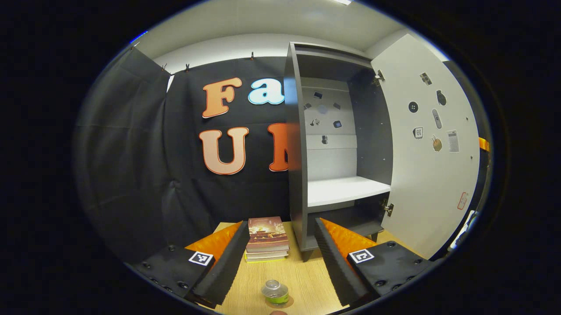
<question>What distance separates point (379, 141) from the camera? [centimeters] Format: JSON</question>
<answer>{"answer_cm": 47}</answer>
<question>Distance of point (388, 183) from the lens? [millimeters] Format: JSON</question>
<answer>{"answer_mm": 424}</answer>
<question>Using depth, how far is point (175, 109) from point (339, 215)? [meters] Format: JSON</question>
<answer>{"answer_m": 1.23}</answer>
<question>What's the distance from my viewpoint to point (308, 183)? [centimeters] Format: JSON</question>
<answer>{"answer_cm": 58}</answer>
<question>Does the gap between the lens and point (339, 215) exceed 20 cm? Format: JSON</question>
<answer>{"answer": true}</answer>
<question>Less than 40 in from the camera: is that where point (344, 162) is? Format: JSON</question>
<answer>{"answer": true}</answer>
